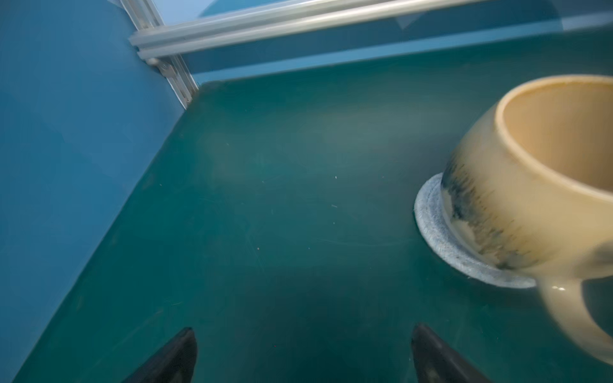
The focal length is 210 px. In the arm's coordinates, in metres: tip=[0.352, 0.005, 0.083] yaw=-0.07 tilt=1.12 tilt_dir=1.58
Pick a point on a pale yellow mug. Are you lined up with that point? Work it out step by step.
Pale yellow mug: pixel (497, 205)
Spot straight below the gripper: (316, 352)
Gap right in the image ≈ 0.100 m
Gap up in the image ≈ 0.048 m
Image right, in the arm's axes = (cos(yaw), sin(yaw)) = (cos(-0.07), sin(-0.07)) = (0.998, -0.070)
Image up, in the arm's axes = (-sin(yaw), cos(yaw)) = (0.070, 0.998)
Move = gap right · image right + gap up · image up = 0.100 · (0.998, -0.070) + 0.048 · (0.070, 0.998) = (0.103, 0.041) m
Target = tip + move = (0.352, 0.005) + (0.103, 0.041) = (0.455, 0.046) m
Length of the move = √(0.103² + 0.041²) = 0.111 m
Lined up (within 0.02 m)? 0.111 ≥ 0.02, so no
